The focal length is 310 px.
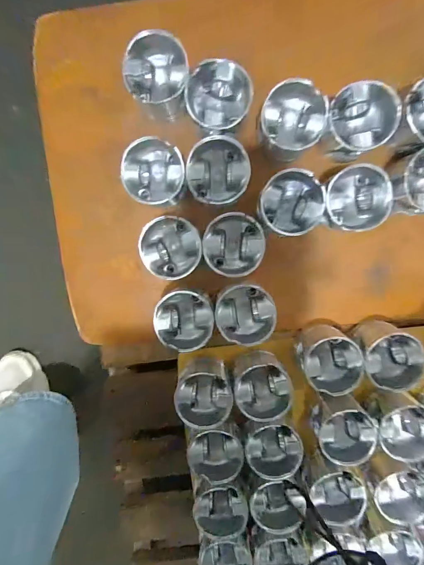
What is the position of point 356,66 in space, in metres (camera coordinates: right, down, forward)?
(0.252, -0.376, 0.536)

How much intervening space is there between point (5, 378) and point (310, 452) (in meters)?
0.589

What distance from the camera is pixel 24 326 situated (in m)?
0.729

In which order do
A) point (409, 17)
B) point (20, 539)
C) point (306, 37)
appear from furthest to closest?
point (306, 37) → point (409, 17) → point (20, 539)

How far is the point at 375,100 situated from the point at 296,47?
242mm

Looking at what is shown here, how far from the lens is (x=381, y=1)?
46.3 cm

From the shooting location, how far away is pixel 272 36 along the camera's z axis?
549 mm

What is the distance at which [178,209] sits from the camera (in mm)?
507

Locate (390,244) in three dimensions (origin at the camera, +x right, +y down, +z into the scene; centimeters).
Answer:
(29.8, -6.3, 51.4)

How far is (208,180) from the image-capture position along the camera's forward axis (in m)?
0.453

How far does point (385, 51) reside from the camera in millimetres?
499

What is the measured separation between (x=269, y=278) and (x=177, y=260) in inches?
6.24

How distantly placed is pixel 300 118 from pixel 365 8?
0.781 feet

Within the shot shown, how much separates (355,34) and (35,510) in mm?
859

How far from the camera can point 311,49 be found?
21.64 inches

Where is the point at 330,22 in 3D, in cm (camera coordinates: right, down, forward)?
(19.7, -43.2, 51.2)

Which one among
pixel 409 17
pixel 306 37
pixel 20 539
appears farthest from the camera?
pixel 306 37

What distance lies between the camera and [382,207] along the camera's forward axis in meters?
0.415

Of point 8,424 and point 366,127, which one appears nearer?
point 366,127

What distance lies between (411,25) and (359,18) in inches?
3.16

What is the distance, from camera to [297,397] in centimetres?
53.0

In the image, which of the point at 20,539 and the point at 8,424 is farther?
the point at 8,424

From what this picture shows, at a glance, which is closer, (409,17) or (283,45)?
(409,17)
